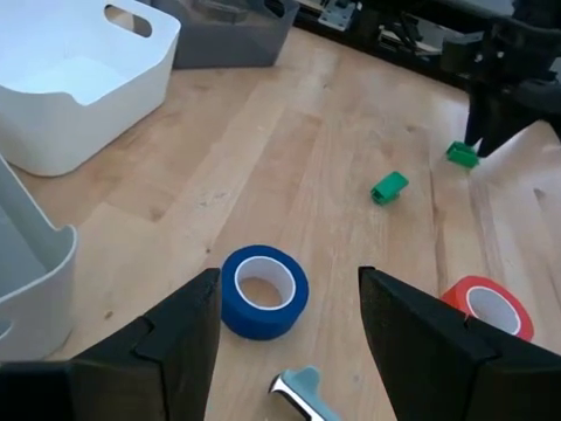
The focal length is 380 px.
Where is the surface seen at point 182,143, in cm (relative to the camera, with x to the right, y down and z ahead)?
(-9.6, -6.6, 36.5)

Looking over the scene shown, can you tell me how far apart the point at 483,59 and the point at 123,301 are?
42.8 centimetres

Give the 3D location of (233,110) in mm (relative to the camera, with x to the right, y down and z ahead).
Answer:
(-55, -114, 431)

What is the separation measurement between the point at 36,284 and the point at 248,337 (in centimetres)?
13.1

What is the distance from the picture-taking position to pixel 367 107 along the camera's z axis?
0.53 meters

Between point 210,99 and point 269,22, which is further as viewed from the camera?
point 269,22

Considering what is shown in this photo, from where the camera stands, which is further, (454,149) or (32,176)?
(454,149)

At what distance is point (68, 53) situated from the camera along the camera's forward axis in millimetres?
395

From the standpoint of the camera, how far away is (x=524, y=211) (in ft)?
1.50

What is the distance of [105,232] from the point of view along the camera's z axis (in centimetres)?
26.8

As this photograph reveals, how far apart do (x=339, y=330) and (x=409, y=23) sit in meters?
0.65

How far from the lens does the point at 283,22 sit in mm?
491

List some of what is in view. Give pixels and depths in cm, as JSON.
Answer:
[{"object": "blue tape roll", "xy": [264, 290], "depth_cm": 27.1}]

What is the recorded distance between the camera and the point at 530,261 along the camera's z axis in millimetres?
390

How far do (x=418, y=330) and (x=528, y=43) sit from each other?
1.404 feet

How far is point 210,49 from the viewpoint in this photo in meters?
0.46

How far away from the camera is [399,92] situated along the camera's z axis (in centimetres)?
59.2

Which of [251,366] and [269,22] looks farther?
[269,22]
